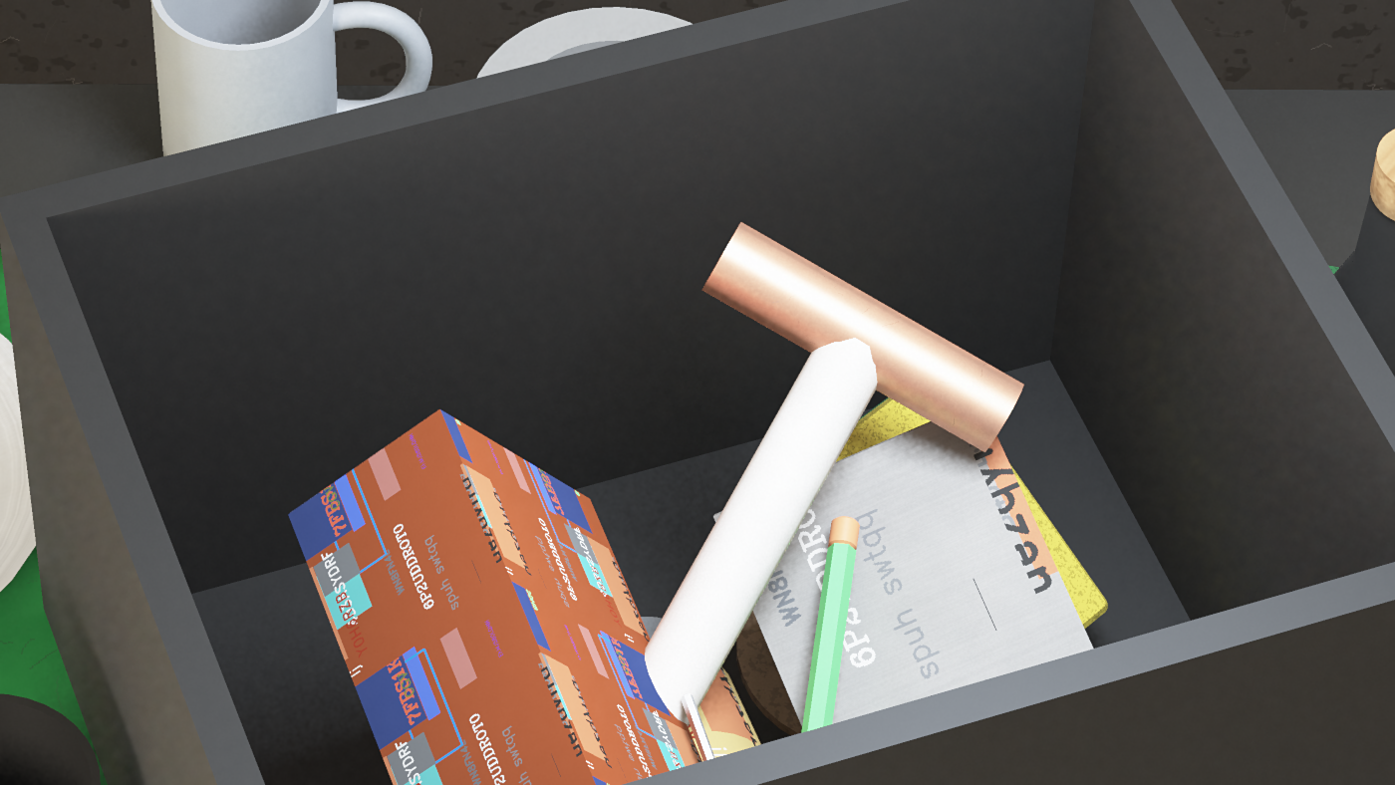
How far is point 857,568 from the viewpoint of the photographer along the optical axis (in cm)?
171.1

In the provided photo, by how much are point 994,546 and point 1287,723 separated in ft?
0.498

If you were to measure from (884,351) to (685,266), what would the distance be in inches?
4.45

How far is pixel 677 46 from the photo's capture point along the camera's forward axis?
1.700 metres

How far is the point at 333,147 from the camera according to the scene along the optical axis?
166.8cm

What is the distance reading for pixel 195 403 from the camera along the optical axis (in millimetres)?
1741

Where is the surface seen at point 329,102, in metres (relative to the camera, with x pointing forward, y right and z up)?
(1.924, -0.140, 0.110)

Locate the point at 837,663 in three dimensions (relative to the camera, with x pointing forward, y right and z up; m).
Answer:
(1.684, 0.047, -0.090)

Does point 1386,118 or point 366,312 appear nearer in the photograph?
point 366,312

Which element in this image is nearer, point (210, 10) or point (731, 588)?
point (731, 588)

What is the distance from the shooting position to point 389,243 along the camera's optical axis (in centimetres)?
171.5

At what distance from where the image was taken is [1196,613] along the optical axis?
5.959ft

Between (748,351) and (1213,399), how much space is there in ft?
0.599

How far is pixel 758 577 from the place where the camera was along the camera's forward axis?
167.7cm

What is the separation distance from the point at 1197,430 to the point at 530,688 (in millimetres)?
300

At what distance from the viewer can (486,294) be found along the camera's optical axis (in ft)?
5.752

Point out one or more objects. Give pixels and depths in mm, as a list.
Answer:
- hammer (806,437): 1686 mm

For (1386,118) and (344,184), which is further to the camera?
(1386,118)
